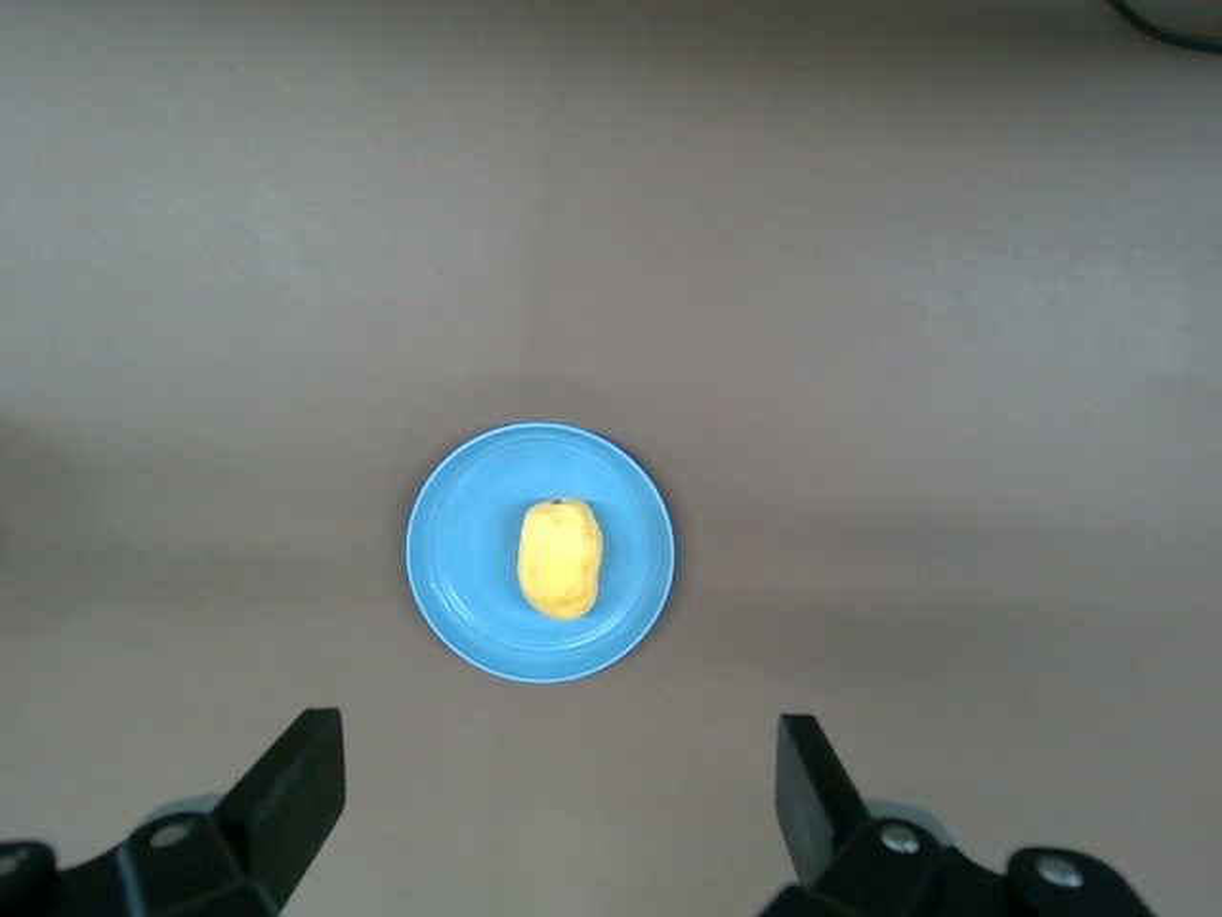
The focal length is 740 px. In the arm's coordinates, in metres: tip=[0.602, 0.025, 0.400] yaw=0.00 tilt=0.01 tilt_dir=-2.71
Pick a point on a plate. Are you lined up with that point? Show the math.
Plate: pixel (464, 526)
Where the gripper would land: (602, 477)
Gap right in the picture ≈ -0.105 m
Gap up in the picture ≈ -0.036 m
Picture right, in the arm's axes = (cos(yaw), sin(yaw)) = (cos(0.00), sin(0.00)) = (1.000, 0.000)
Picture up, in the arm's axes = (-sin(yaw), cos(yaw)) = (0.000, 1.000)
Move = gap right × picture right + gap up × picture up = -0.105 × (1.000, 0.000) + (-0.036) × (0.000, 1.000) = (-0.105, -0.036) m
Target = tip + move = (0.602, 0.025) + (-0.105, -0.036) = (0.497, -0.011) m
Distance to move = √((-0.105)² + (-0.036)²) = 0.111 m
Lined up (within 0.02 m)? 0.111 ≥ 0.02, so no
